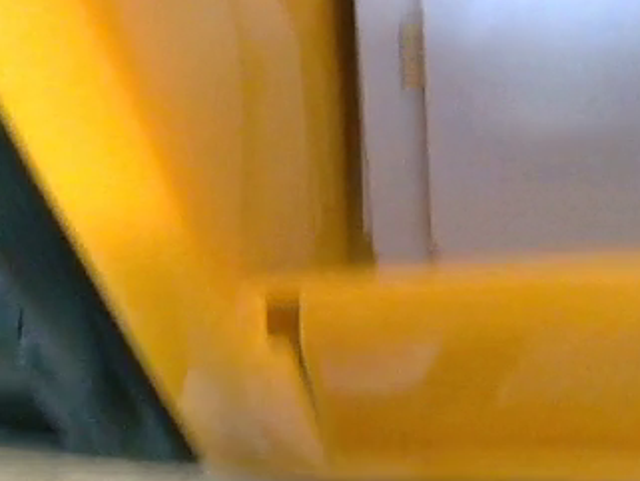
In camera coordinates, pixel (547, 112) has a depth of 9.5 cm.
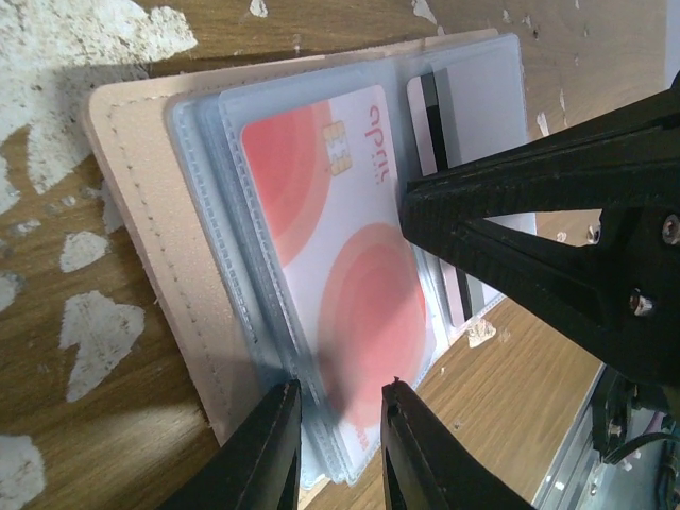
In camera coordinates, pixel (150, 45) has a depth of 7.5 cm.
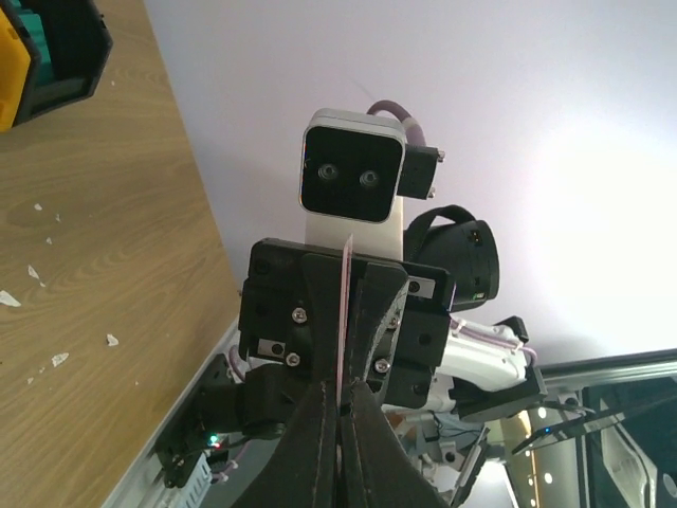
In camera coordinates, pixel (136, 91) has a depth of 56.4 cm.
